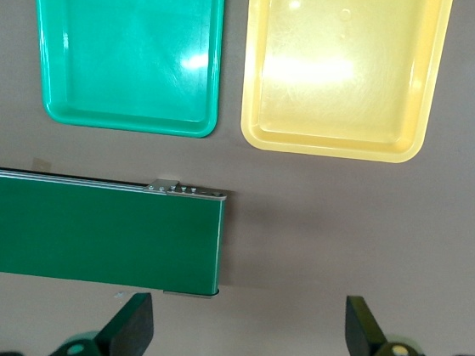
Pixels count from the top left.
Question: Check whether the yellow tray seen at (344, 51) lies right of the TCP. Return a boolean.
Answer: true

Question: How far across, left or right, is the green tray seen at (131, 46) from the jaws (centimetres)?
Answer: 19.3 centimetres to the left

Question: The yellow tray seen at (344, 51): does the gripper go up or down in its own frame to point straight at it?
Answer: up

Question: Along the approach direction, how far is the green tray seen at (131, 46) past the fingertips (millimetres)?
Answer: 339 millimetres

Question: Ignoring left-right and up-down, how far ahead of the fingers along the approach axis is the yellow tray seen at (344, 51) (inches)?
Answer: 13.0 inches

